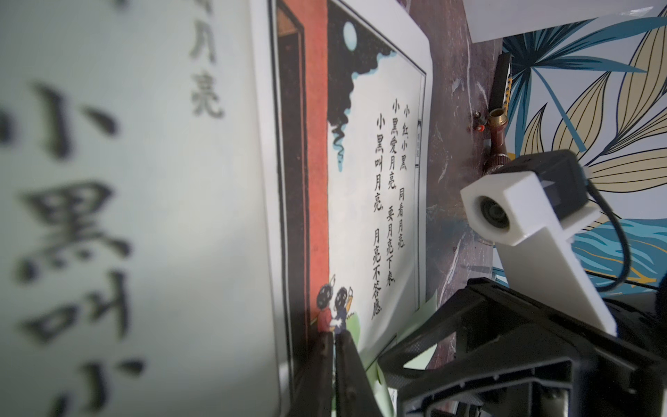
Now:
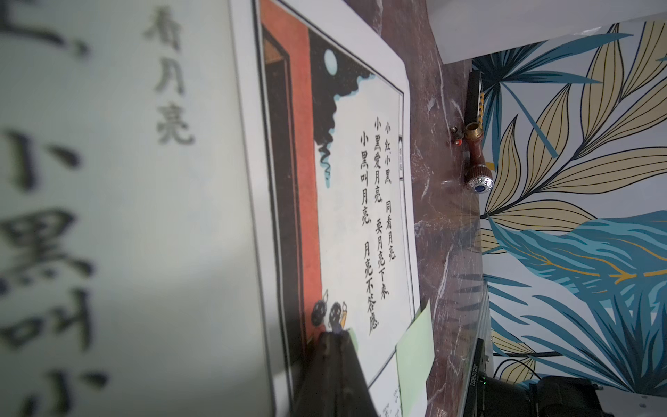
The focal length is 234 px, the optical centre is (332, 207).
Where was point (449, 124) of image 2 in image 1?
[473, 108]
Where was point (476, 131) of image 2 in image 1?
[500, 118]
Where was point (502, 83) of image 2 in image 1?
[534, 69]
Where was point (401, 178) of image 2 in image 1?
[417, 165]
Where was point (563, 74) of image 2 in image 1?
[604, 61]
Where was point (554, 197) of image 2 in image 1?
hidden
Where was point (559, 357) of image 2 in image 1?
hidden
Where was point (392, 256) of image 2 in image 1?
[401, 245]
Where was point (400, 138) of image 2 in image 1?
[419, 122]
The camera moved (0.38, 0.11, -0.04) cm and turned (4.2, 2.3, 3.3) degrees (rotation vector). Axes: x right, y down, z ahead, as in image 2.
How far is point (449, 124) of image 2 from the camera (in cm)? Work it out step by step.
Same point in image 1: (473, 108)
Lens distortion: small
Corrected for the turn = (473, 108) rotated by (-4.2, -2.3, -3.3) degrees = (452, 122)
Parallax in x = 452 − 449 = 3 px, too small to triangulate
Depth by eye ≈ 31.0 cm
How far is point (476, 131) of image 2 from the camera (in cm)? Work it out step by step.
Same point in image 1: (500, 118)
Lens distortion: small
Corrected for the turn = (500, 118) rotated by (-4.2, -2.3, -3.3) degrees = (478, 131)
Parallax in x = 478 − 476 = 2 px, too small to triangulate
Depth by eye ≈ 37.1 cm
